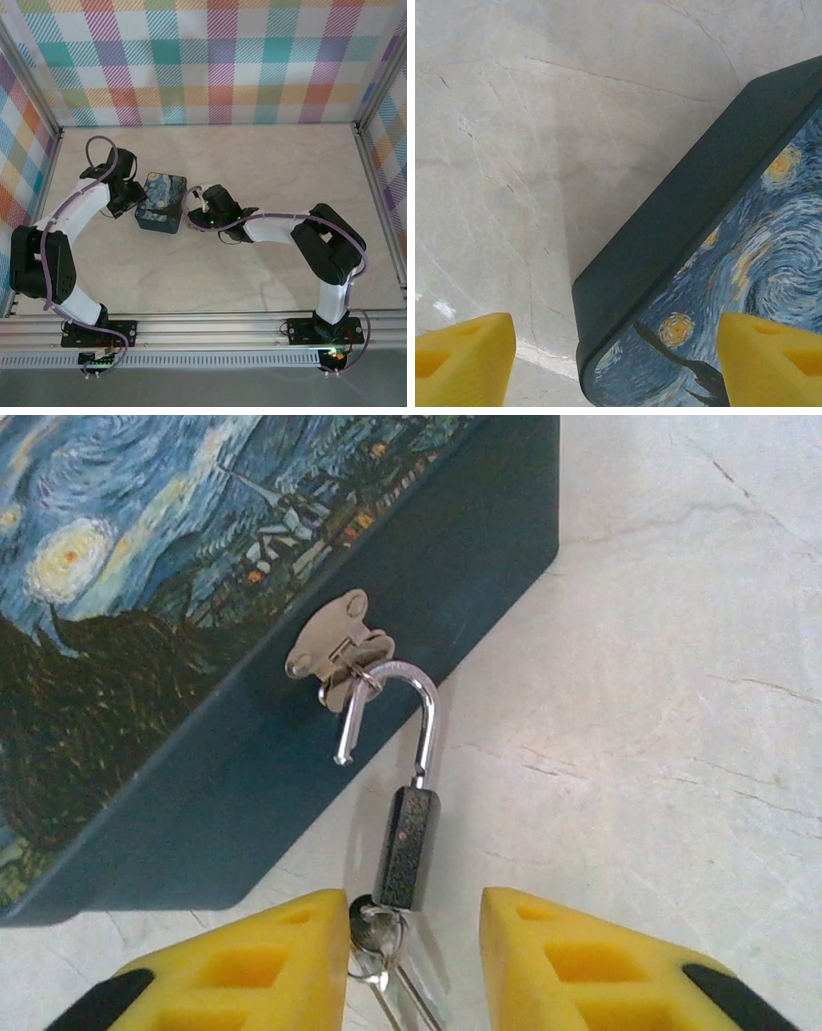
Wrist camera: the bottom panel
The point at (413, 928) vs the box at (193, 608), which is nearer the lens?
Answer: The box at (193, 608)
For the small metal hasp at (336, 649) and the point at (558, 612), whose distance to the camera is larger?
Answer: The point at (558, 612)
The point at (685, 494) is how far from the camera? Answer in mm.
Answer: ~163 mm
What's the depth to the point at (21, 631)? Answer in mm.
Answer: ~111 mm
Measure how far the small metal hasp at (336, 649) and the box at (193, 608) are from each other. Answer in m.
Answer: ~0.029 m
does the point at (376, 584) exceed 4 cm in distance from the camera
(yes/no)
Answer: Yes
